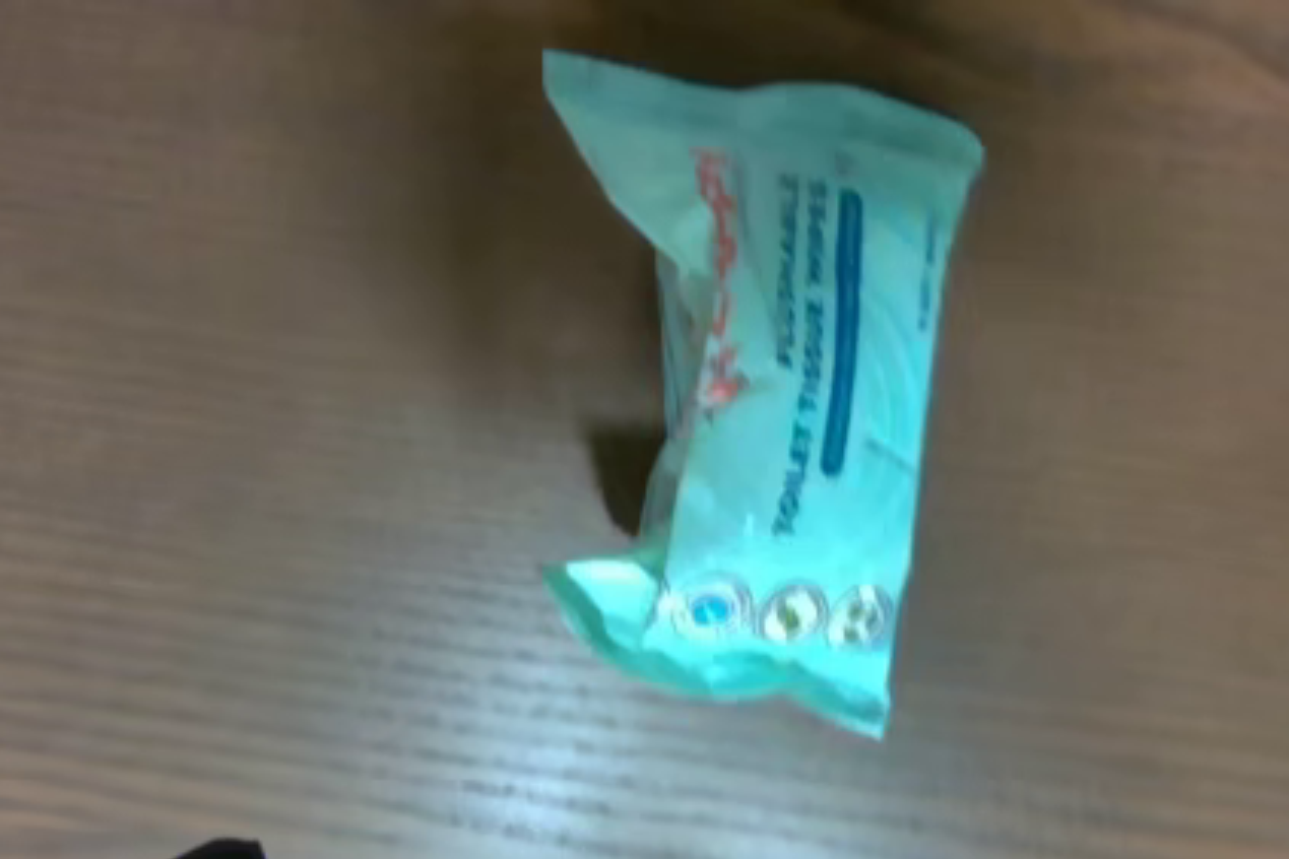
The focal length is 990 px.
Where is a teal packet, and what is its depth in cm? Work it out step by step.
Pixel: (787, 184)
Opposite edges: (666, 684), (768, 86)
Size in pixels = √((768 - 666)² + (684 - 86)²) = 607 px
True size ≈ 11.0 cm
Depth = focal length · true size / size in pixels = 990 · 11.0 / 607 = 17.9 cm
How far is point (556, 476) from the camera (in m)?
0.212
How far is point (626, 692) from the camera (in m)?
0.223
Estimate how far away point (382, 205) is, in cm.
19.8
